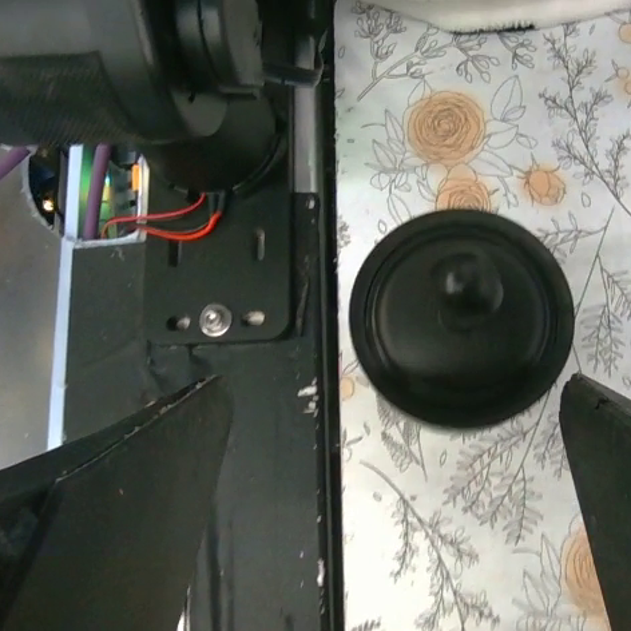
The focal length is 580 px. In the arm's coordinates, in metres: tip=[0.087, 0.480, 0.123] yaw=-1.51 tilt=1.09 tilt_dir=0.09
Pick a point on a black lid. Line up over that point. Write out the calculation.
Black lid: at (463, 317)
Spot straight below the gripper: (394, 390)
Error right in the picture ≈ 0.018 m
Error up in the picture ≈ 0.017 m
Picture right, in the arm's axes = (cos(yaw), sin(yaw)) = (cos(-1.51), sin(-1.51)) = (0.061, -0.998)
Picture up, in the arm's axes = (-sin(yaw), cos(yaw)) = (0.998, 0.061)
Move = error right * picture right + error up * picture up = 0.018 * (0.061, -0.998) + 0.017 * (0.998, 0.061) = (0.018, -0.017) m
Target = tip + move = (0.087, 0.480) + (0.018, -0.017) = (0.105, 0.463) m
Length of the move = sqrt(0.018^2 + (-0.017)^2) = 0.025 m
Lined up before moving (within 0.02 m)? 0.025 >= 0.02, so no
